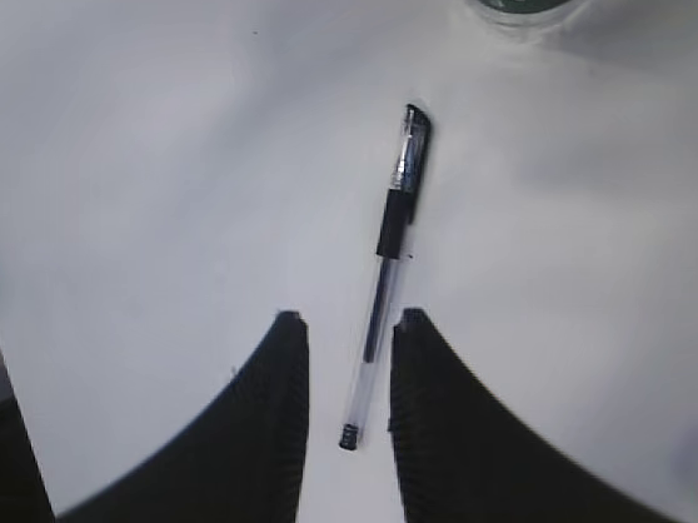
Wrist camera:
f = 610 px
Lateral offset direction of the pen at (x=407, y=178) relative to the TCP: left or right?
right
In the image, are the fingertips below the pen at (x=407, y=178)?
yes
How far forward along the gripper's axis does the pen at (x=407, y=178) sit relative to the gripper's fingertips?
151mm
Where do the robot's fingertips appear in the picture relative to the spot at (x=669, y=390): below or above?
above
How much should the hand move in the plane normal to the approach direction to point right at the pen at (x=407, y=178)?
right: 29mm; down: 31mm
